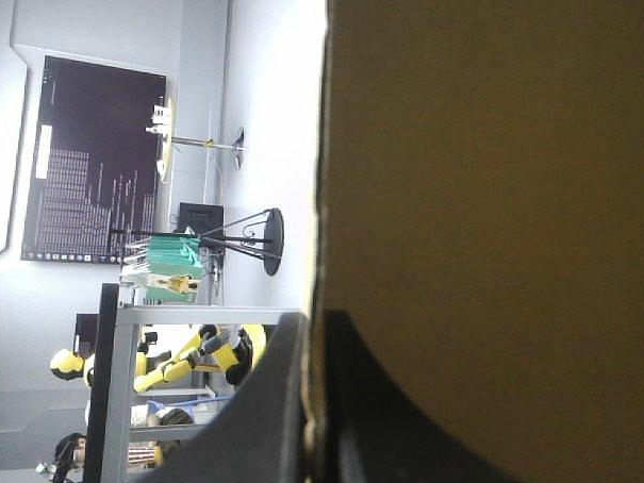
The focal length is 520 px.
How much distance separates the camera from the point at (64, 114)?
4.08 m

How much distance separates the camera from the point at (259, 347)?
2.84 m

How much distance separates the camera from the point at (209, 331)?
2.98 m

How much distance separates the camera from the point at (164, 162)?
4.32 m

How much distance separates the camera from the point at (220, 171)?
4.62 m

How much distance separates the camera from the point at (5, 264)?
3.86 m

